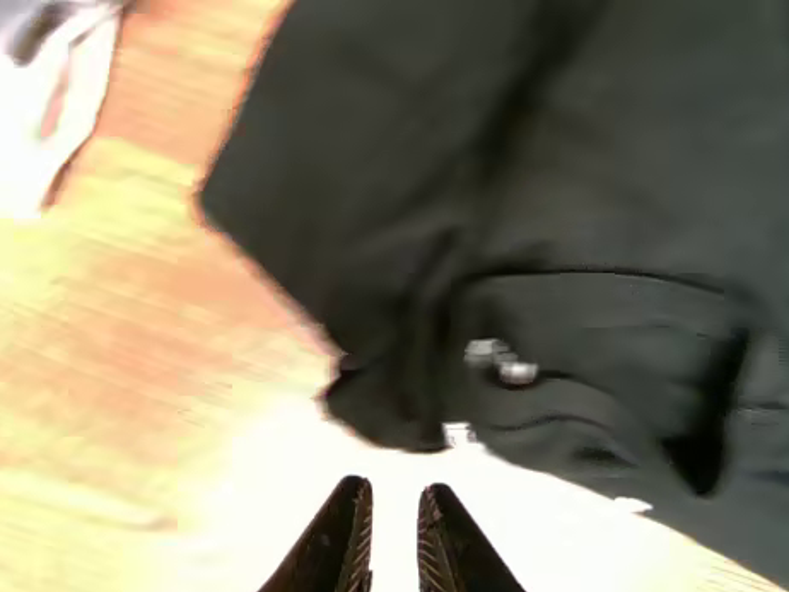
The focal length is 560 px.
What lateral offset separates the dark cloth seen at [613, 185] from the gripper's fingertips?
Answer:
Estimate: 75 mm to the right.
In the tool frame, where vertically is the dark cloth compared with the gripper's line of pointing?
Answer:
That's 27 mm up, gripper frame.
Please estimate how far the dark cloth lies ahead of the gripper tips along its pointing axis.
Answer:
Roughly 119 mm.
